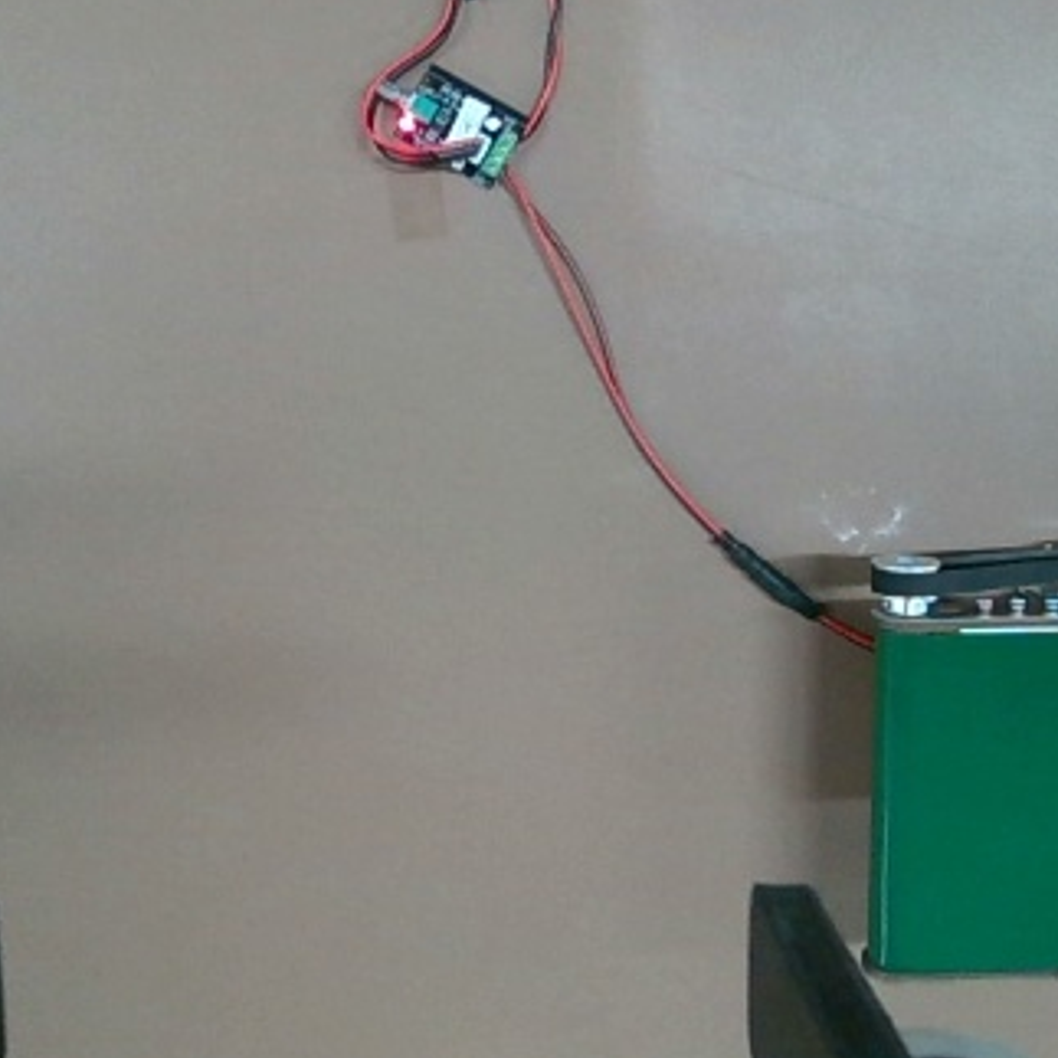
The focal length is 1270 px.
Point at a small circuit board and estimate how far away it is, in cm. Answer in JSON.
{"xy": [447, 113], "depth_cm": 54.9}
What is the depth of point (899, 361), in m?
0.576
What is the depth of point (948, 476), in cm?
58.2
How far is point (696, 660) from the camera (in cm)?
58.9
